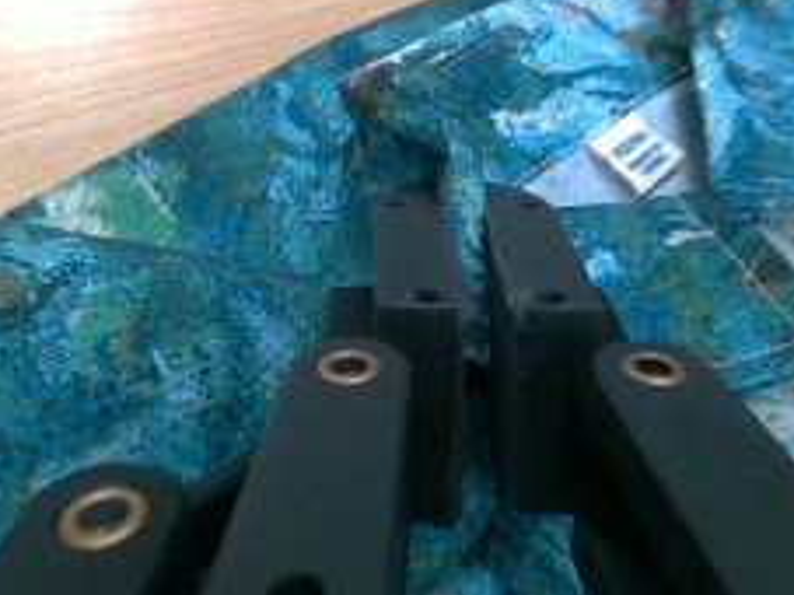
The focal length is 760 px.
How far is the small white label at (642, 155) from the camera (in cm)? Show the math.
Actual size: about 1.6 cm
Opposite edges: (611, 127), (665, 177)
Size in the image = sqrt((665 - 611)^2 + (177 - 127)^2) = 74 px
Depth = focal length * actual size / size in the image = 760 * 1.6 / 74 = 16.4 cm
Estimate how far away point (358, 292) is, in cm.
9.6
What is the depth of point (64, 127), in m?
0.158
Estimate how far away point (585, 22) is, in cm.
17.9
